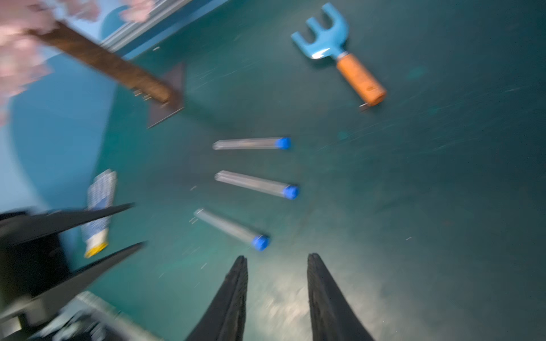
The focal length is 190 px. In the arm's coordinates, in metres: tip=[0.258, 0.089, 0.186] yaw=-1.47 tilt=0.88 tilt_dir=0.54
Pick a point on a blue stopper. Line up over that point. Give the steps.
Blue stopper: pixel (291, 191)
Where the gripper would land: (337, 242)
Gap right in the picture ≈ -0.060 m
Gap up in the picture ≈ 0.063 m
Picture right, in the arm's axes = (cos(yaw), sin(yaw)) = (cos(-1.47), sin(-1.47)) = (0.101, -0.995)
Picture up, in the arm's axes = (-sin(yaw), cos(yaw)) = (0.995, 0.101)
Move = gap right · picture right + gap up · picture up = -0.060 · (0.101, -0.995) + 0.063 · (0.995, 0.101) = (0.057, 0.066) m
New position = tip + move = (0.258, 0.089) + (0.057, 0.066) = (0.315, 0.155) m
Distance to move = √(0.057² + 0.066²) = 0.087 m
Lined up already (within 0.02 m)? 0.087 ≥ 0.02, so no
